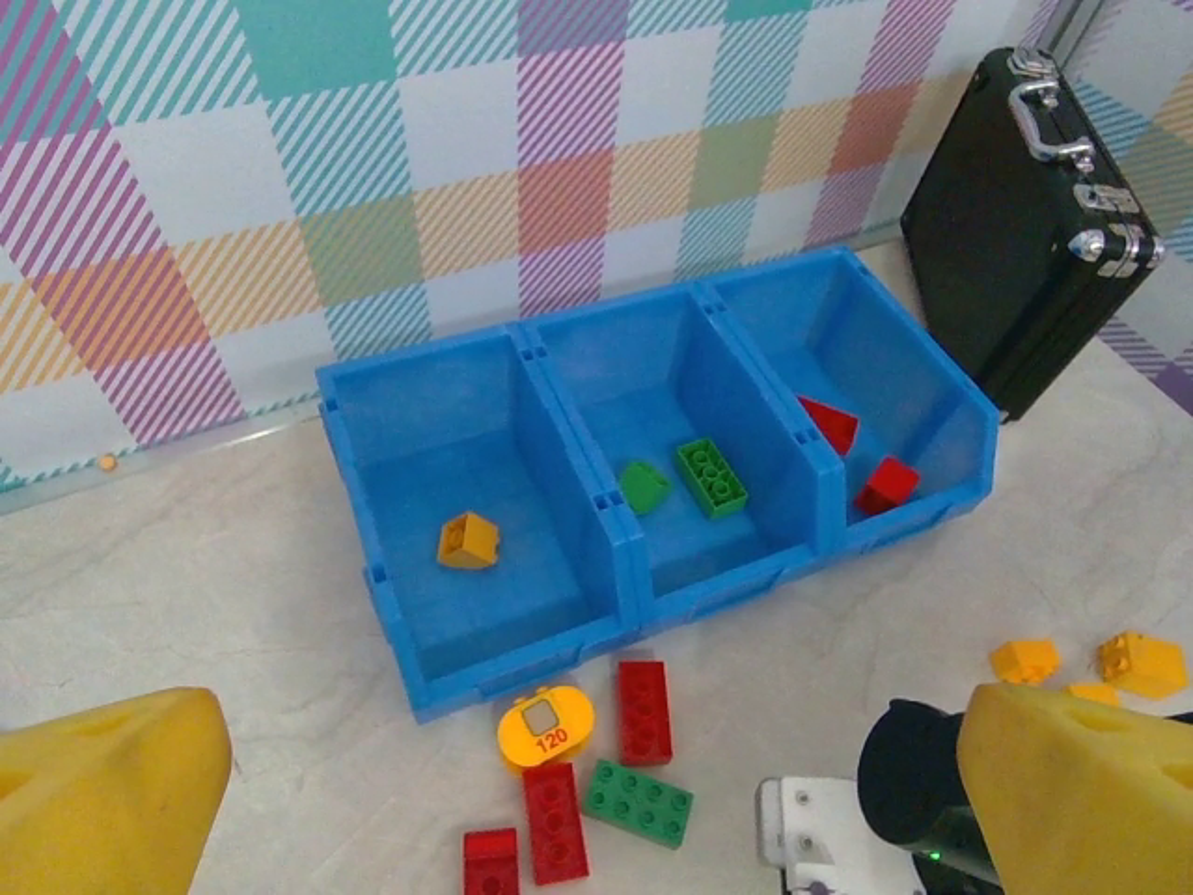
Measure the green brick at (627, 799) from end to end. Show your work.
Actual span ≈ 6.4 cm
Opposite edges: (589, 784), (686, 822)
Span in pixels = √((686 − 589)² + (822 − 784)²) = 104 px
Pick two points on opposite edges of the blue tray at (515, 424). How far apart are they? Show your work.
Actual span ≈ 24.8 cm
Opposite edges: (618, 301), (717, 610)
Span in pixels = √((717 − 618)² + (610 − 301)²) = 324 px
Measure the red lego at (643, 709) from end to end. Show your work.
Actual span ≈ 6.6 cm
Opposite edges: (642, 663), (646, 765)
Span in pixels = √((646 − 642)² + (765 − 663)²) = 102 px
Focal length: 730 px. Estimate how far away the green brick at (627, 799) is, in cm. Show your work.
Depth = focal length × actual span ÷ span in pixels = 730 × 6.4 ÷ 104 = 44.9 cm
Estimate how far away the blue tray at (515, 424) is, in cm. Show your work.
Depth = focal length × actual span ÷ span in pixels = 730 × 24.8 ÷ 324 = 55.9 cm
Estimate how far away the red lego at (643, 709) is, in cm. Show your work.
Depth = focal length × actual span ÷ span in pixels = 730 × 6.6 ÷ 102 = 47.2 cm
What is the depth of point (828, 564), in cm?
55.0
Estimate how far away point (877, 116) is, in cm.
73.7
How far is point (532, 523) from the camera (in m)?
0.583
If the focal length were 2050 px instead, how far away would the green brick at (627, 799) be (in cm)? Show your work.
Depth = focal length × actual span ÷ span in pixels = 2050 × 6.4 ÷ 104 = 126.2 cm
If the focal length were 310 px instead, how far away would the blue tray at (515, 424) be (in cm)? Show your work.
Depth = focal length × actual span ÷ span in pixels = 310 × 24.8 ÷ 324 = 23.7 cm
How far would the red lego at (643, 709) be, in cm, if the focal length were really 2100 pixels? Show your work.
Depth = focal length × actual span ÷ span in pixels = 2100 × 6.6 ÷ 102 = 135.9 cm
